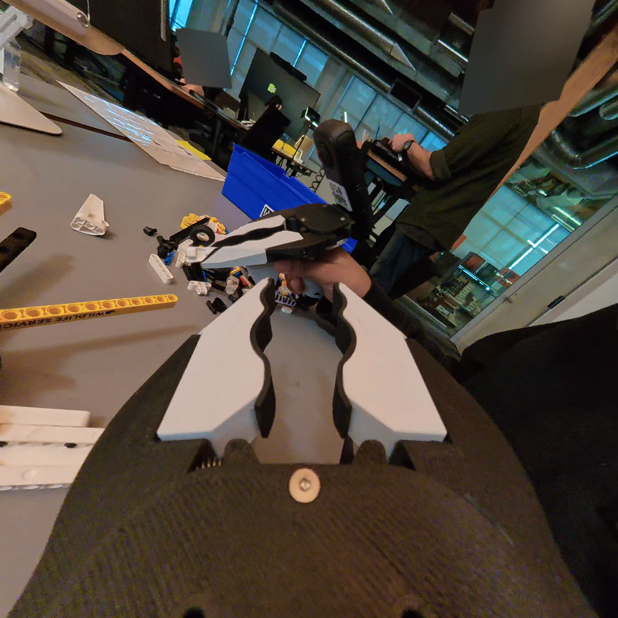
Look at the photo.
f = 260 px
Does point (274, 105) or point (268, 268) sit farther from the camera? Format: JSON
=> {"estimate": "point (274, 105)"}
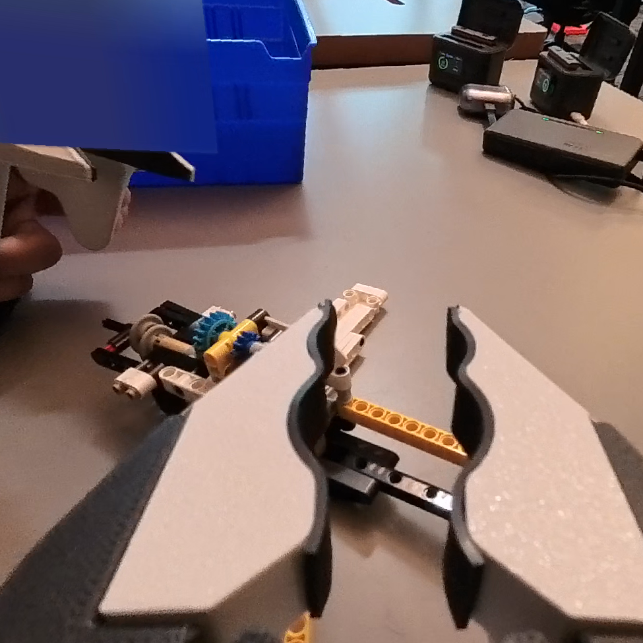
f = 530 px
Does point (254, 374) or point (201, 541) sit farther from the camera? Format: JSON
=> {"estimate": "point (254, 374)"}
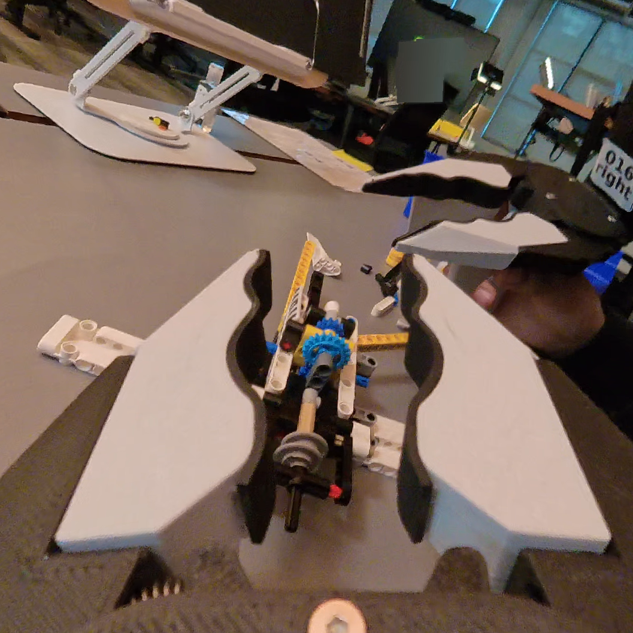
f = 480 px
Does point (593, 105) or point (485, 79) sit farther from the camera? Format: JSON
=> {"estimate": "point (485, 79)"}
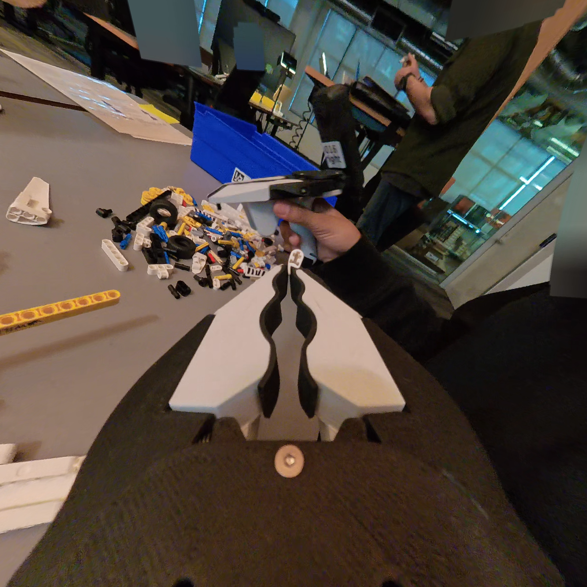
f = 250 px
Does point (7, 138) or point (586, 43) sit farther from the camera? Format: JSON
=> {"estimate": "point (586, 43)"}
